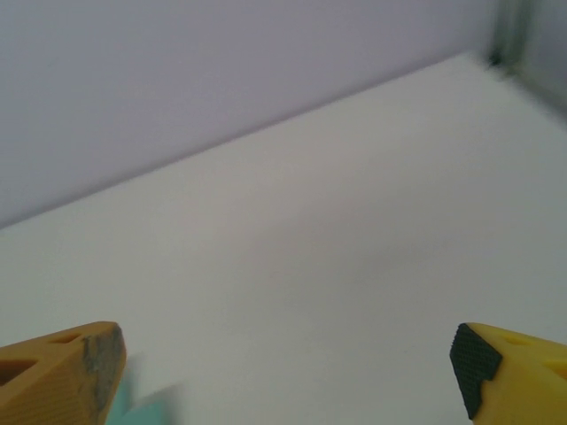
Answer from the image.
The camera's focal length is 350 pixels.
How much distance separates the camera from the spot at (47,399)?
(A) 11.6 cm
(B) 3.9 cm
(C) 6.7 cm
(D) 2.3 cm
C
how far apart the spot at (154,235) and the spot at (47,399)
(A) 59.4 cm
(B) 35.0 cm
B
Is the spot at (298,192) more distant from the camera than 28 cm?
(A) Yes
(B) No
A
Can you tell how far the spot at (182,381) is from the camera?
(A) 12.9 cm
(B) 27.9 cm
B
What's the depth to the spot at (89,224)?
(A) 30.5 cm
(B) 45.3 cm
B
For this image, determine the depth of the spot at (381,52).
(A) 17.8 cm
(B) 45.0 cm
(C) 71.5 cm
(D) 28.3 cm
B
